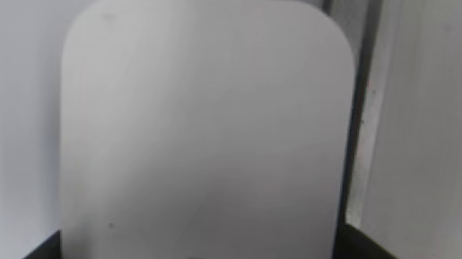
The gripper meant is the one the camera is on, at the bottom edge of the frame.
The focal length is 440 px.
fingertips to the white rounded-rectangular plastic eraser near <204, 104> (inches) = 1.8
